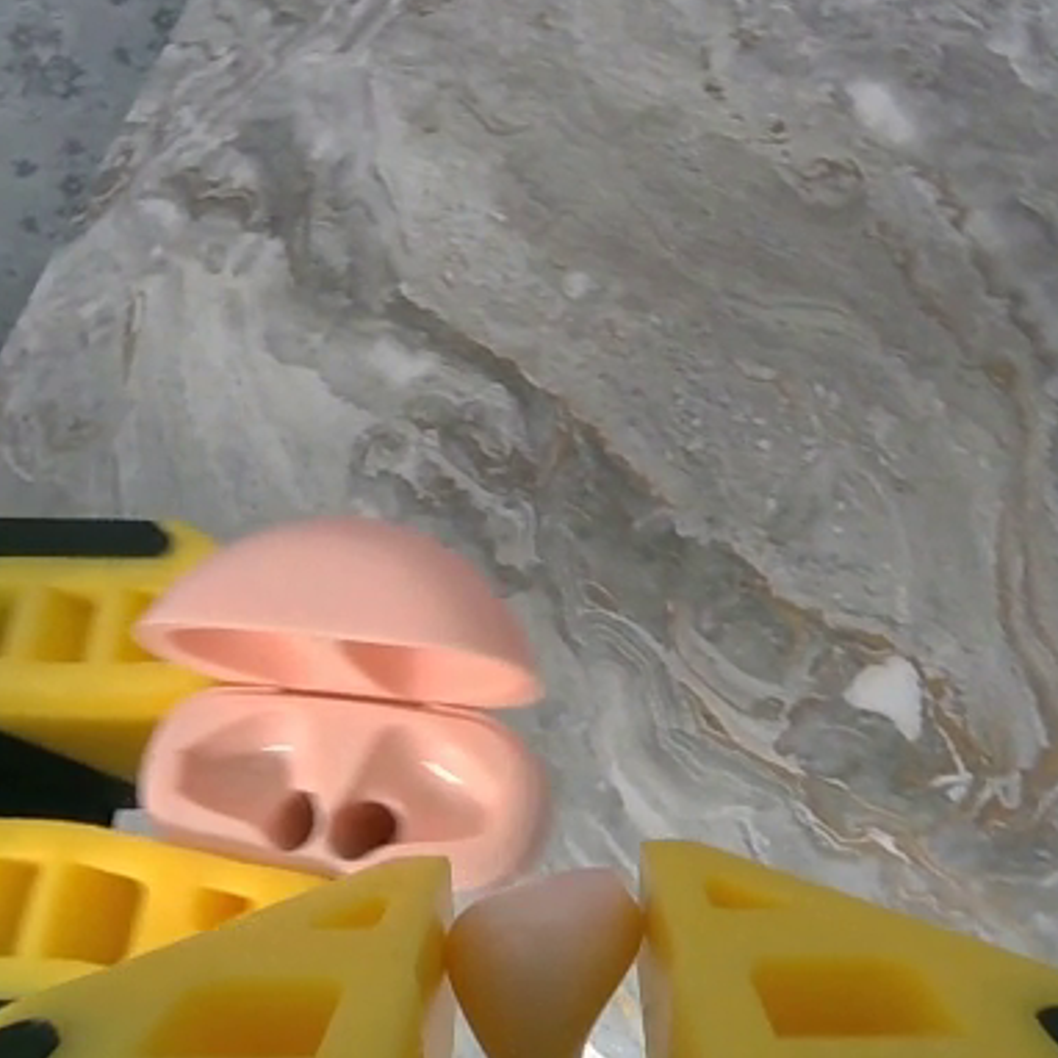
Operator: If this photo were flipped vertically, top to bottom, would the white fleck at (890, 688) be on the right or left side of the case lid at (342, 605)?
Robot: right
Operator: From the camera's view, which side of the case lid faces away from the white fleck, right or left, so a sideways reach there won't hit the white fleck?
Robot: left
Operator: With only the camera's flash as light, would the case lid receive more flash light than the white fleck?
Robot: yes
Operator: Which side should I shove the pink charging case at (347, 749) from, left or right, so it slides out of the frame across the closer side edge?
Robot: right
